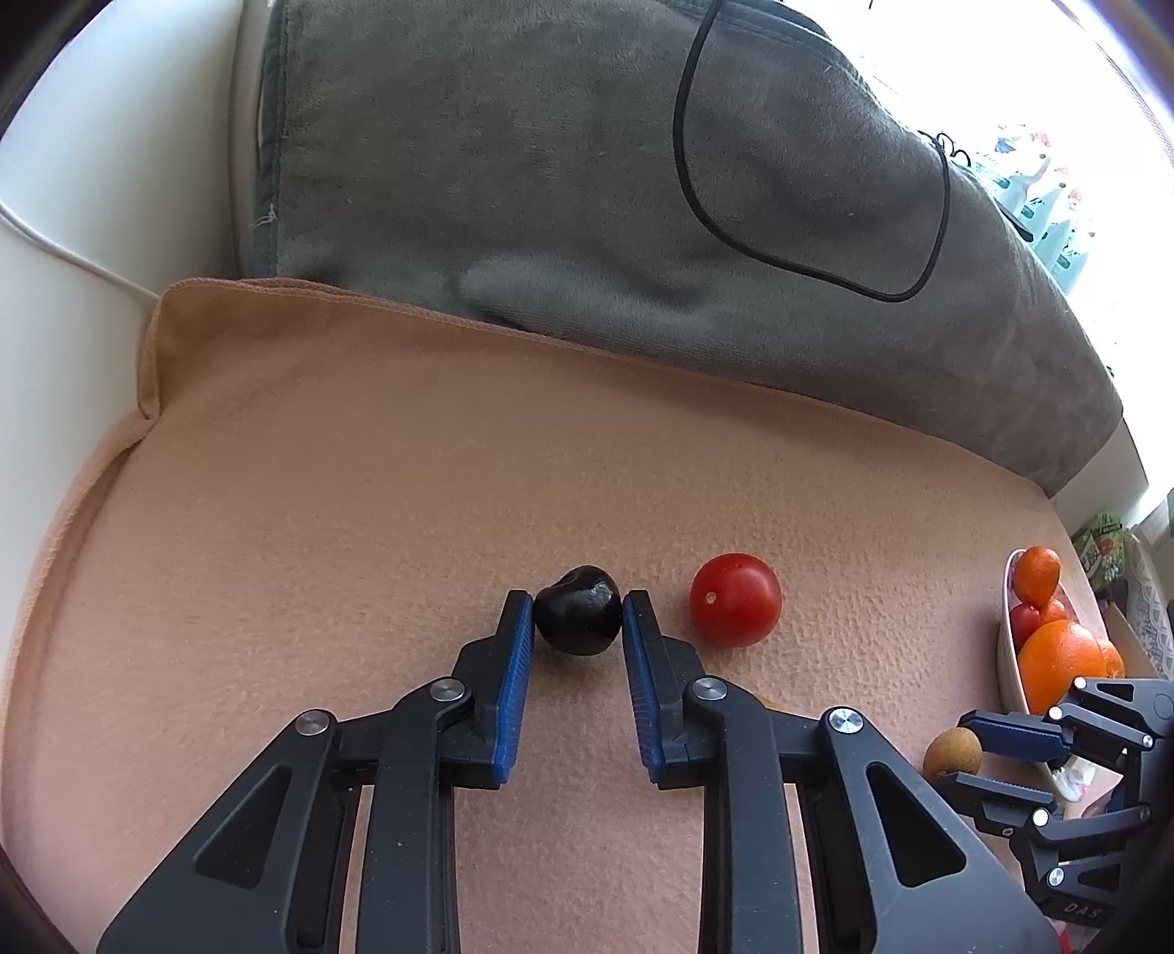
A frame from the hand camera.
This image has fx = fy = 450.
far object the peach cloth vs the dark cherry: the peach cloth
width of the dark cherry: 2.5 centimetres
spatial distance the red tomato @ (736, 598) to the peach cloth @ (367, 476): 13.2 centimetres
